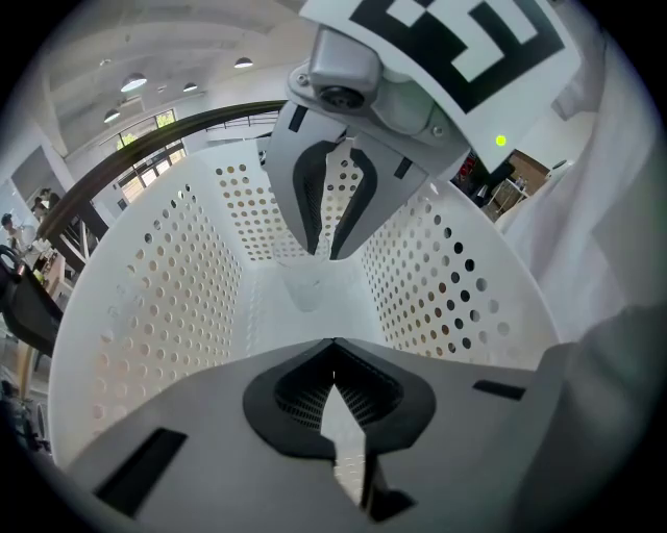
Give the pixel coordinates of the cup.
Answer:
[303,287]

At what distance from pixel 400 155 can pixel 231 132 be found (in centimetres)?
716.8

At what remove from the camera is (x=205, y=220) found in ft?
0.590

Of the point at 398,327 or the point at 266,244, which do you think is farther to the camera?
the point at 266,244

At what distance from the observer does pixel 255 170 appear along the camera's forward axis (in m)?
0.171

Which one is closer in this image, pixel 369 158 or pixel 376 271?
pixel 369 158

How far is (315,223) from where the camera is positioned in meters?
0.126

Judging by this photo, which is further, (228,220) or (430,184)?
(228,220)

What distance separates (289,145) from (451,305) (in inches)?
7.28

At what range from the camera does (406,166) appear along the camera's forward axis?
9.3 centimetres

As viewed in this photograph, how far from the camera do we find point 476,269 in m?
0.096

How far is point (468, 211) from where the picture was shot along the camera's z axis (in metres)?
0.099

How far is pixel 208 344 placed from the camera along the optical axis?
0.156 metres

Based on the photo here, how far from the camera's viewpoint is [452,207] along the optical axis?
113 mm

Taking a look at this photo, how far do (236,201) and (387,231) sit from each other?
0.739ft

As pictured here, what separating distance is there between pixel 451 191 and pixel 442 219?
27 mm

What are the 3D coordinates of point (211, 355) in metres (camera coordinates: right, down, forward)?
(-0.153, 0.118, 0.153)

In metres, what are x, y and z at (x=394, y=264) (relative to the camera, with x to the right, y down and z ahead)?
(0.086, 0.003, 0.210)
